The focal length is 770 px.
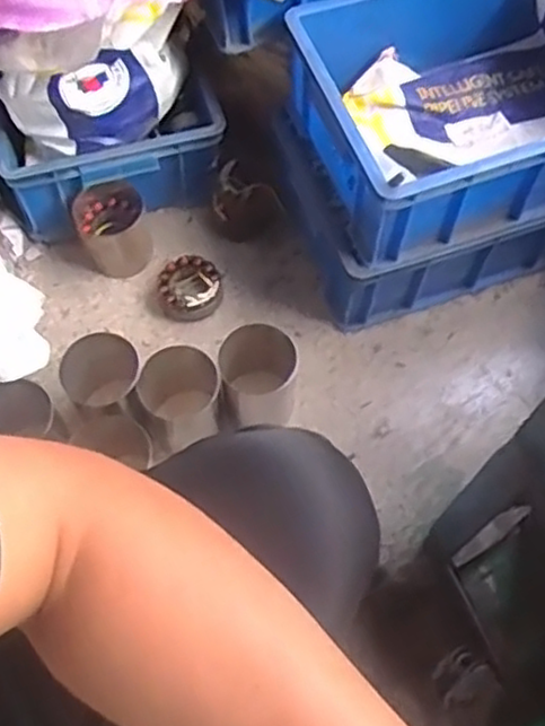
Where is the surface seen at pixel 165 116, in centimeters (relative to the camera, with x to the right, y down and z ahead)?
(-14.1, -32.2, 100.4)

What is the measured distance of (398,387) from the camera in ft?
3.297

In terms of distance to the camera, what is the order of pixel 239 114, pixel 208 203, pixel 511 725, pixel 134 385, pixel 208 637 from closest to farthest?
pixel 208 637
pixel 511 725
pixel 134 385
pixel 239 114
pixel 208 203

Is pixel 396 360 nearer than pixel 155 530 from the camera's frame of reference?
No

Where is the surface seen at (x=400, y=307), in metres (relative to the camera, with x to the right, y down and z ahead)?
(0.172, -0.075, 1.036)

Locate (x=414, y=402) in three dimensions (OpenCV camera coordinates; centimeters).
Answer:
(18.4, 5.1, 99.6)

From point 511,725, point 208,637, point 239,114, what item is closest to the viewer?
point 208,637

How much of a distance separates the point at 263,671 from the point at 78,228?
0.821 m

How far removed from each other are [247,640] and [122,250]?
82.0 centimetres

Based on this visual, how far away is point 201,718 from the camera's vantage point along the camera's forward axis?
1.143ft

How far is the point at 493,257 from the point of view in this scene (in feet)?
3.298

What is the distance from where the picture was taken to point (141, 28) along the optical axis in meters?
0.883

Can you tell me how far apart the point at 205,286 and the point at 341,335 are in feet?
0.635

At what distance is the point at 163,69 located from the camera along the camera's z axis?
3.219 feet

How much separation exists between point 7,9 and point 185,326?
587 mm

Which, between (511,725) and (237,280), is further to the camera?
(237,280)

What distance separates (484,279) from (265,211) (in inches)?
12.44

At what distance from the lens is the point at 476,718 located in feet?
2.534

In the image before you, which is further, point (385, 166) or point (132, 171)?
point (132, 171)

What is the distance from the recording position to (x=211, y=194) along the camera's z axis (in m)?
1.090

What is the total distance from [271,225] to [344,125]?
0.260 m

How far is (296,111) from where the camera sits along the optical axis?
976mm

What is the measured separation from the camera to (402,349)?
1.027m
